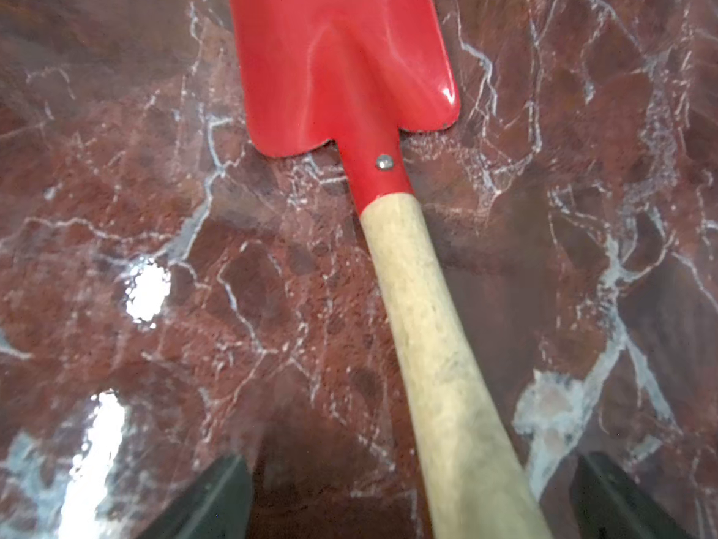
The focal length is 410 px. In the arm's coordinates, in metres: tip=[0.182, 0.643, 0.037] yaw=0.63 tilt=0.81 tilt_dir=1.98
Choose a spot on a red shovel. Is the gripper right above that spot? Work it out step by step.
Red shovel: at (341, 51)
Where the gripper would land: (413, 473)
Error right in the image ≈ -0.024 m
Error up in the image ≈ 0.114 m
Image right, in the arm's axes = (cos(yaw), sin(yaw)) = (cos(0.63), sin(0.63)) = (0.808, 0.589)
Image up, in the arm's axes = (-sin(yaw), cos(yaw)) = (-0.589, 0.808)
Move = error right × image right + error up × image up = -0.024 × (0.808, 0.589) + 0.114 × (-0.589, 0.808) = (-0.087, 0.078) m
New position = tip + move = (0.182, 0.643) + (-0.087, 0.078) = (0.095, 0.721) m
Distance to move = √((-0.087)² + 0.078²) = 0.117 m
Lined up (within 0.02 m)? 0.117 ≥ 0.02, so no
